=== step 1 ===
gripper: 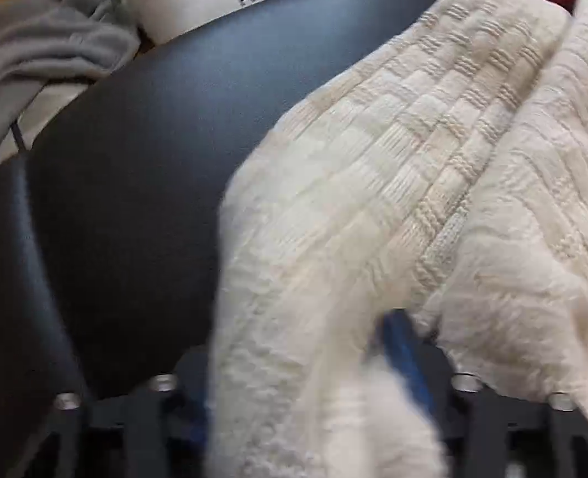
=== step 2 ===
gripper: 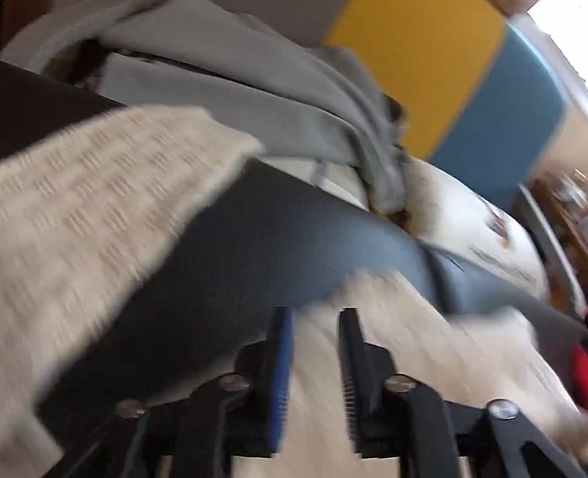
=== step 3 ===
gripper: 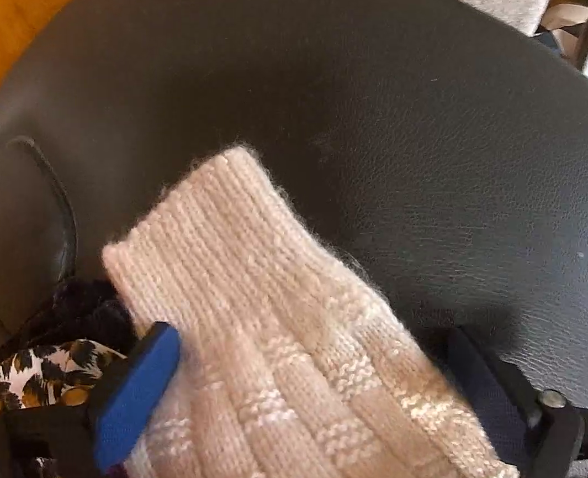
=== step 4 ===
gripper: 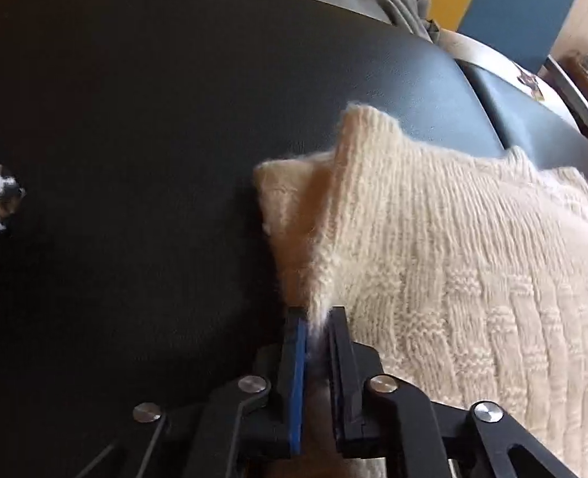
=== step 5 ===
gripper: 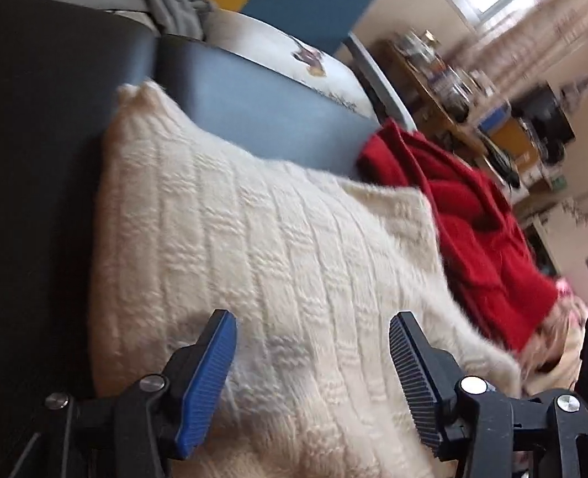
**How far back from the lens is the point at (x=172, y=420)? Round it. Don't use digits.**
Seven centimetres.

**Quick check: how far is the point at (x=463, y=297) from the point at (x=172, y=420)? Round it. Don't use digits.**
Forty-six centimetres.

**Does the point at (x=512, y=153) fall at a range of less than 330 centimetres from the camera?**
Yes.

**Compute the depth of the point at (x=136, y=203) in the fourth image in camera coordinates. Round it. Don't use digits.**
Fifteen centimetres.

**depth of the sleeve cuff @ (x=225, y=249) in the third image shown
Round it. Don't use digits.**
Twelve centimetres.

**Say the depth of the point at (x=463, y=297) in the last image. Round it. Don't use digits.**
Forty-four centimetres.

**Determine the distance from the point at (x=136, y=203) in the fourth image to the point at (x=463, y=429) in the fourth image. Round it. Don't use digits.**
Sixteen centimetres.

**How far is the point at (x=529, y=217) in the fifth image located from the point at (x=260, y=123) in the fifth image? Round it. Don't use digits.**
Two hundred ninety-eight centimetres.

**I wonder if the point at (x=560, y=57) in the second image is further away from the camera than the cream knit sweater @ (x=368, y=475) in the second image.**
Yes.

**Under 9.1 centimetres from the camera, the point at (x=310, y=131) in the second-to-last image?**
No.

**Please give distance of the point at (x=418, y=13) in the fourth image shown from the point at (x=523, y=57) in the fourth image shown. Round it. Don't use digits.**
Forty-seven centimetres.

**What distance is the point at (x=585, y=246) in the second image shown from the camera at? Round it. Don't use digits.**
Ninety-seven centimetres.

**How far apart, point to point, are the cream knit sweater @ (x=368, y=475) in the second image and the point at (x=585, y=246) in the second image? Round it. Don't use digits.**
One hundred thirty-nine centimetres.

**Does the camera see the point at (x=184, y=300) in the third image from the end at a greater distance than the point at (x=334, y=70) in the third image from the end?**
No.

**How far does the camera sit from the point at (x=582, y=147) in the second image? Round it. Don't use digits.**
One hundred seven centimetres.

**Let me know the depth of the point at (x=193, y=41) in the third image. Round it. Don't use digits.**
Seventeen centimetres.

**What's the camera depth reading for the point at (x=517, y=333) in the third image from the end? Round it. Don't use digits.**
Eleven centimetres.

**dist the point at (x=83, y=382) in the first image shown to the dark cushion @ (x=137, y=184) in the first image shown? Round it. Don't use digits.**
Eleven centimetres.

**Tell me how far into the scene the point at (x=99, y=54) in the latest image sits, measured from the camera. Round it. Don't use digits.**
Twenty-five centimetres.

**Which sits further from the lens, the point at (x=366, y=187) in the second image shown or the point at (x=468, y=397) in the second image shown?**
The point at (x=366, y=187) in the second image shown.

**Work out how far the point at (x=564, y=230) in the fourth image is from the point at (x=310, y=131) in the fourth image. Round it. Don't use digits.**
Twenty centimetres.

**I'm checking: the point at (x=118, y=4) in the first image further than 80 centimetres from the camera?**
No.

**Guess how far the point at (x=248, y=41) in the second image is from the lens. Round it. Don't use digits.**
Forty-eight centimetres.

